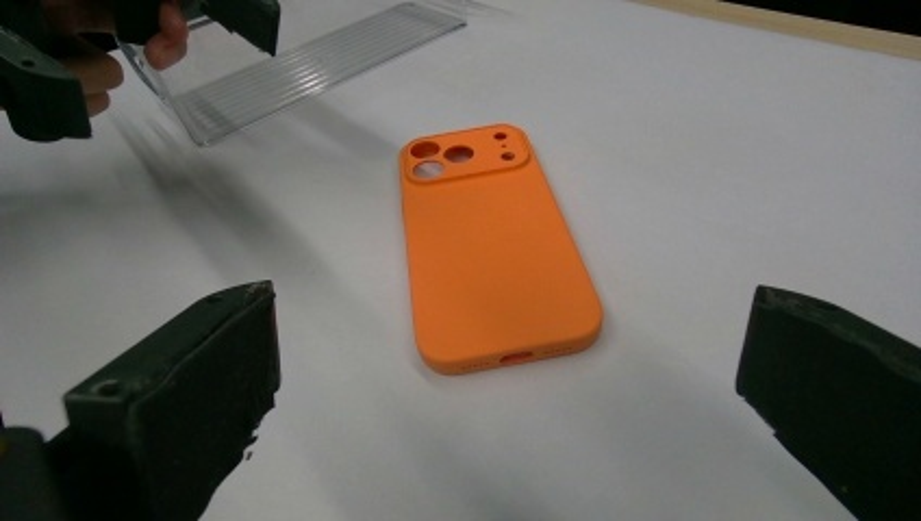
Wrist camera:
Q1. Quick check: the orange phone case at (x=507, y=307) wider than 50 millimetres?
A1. yes

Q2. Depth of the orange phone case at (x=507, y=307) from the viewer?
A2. 190 millimetres

